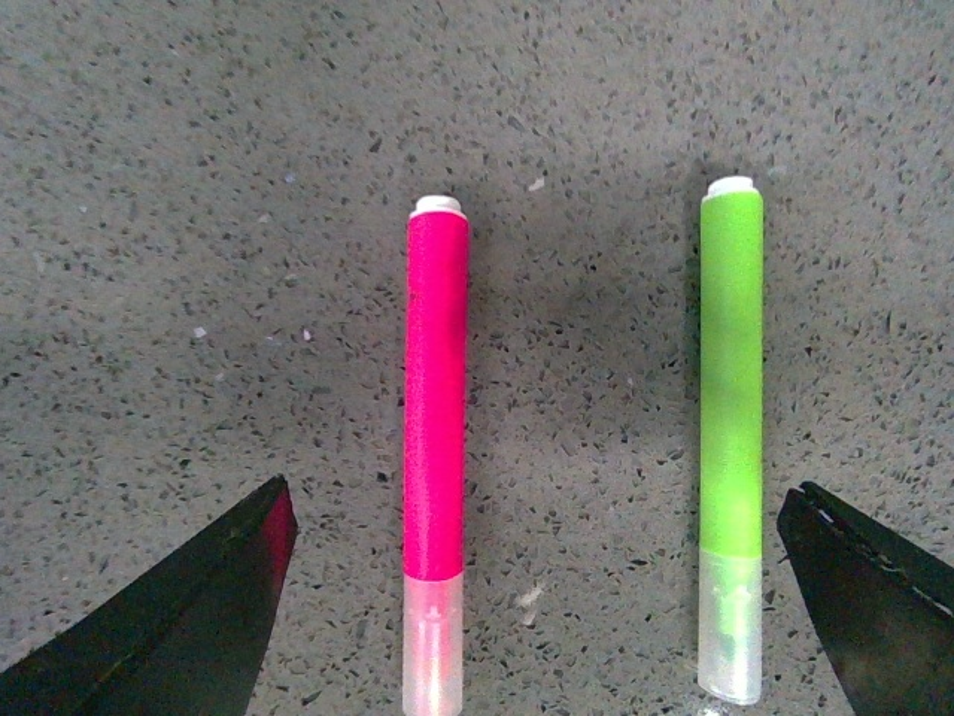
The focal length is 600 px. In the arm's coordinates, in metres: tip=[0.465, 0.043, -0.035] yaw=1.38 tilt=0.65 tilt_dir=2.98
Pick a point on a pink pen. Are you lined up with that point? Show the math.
Pink pen: at (438, 230)
Spot straight below the gripper: (511, 476)
Gap right in the picture ≈ -0.019 m
Gap up in the picture ≈ 0.063 m
Picture right, in the arm's axes = (cos(yaw), sin(yaw)) = (cos(1.38), sin(1.38)) = (0.190, 0.982)
Picture up, in the arm's axes = (-sin(yaw), cos(yaw)) = (-0.982, 0.190)
Move = gap right × picture right + gap up × picture up = -0.019 × (0.190, 0.982) + 0.063 × (-0.982, 0.190) = (-0.065, -0.007) m
Goal = tip + move = (0.465, 0.043) + (-0.065, -0.007) = (0.400, 0.036) m
Distance to move = √((-0.065)² + (-0.007)²) = 0.065 m
Lined up (within 0.02 m)? 0.065 ≥ 0.02, so no
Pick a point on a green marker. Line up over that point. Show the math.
Green marker: at (731, 455)
Spot straight below the gripper: (511, 476)
Gap right in the picture ≈ 0.055 m
Gap up in the picture ≈ 0.007 m
Picture right, in the arm's axes = (cos(yaw), sin(yaw)) = (cos(1.38), sin(1.38)) = (0.190, 0.982)
Picture up, in the arm's axes = (-sin(yaw), cos(yaw)) = (-0.982, 0.190)
Move = gap right × picture right + gap up × picture up = 0.055 × (0.190, 0.982) + 0.007 × (-0.982, 0.190) = (0.004, 0.055) m
Goal = tip + move = (0.465, 0.043) + (0.004, 0.055) = (0.469, 0.098) m
Distance to move = √(0.004² + 0.055²) = 0.055 m
Lined up before the move (within 0.02 m)? 0.055 ≥ 0.02, so no
